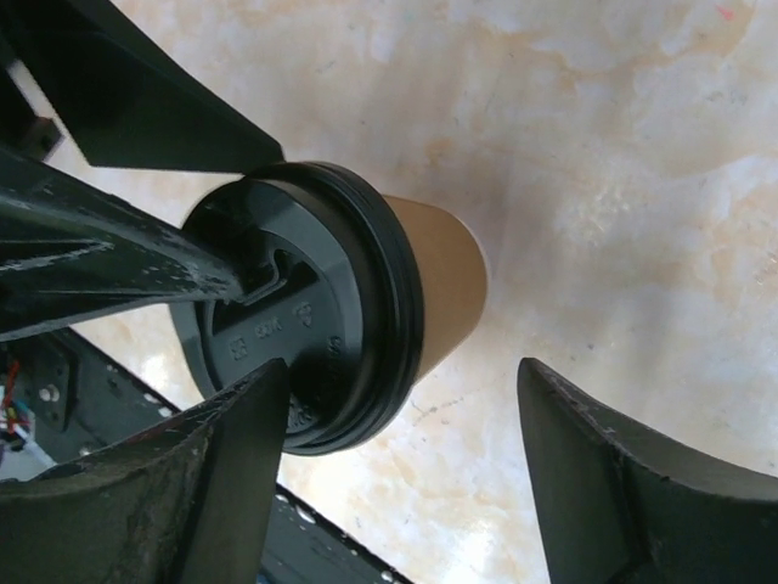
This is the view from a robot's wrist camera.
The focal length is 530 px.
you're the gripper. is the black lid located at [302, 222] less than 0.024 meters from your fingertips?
no

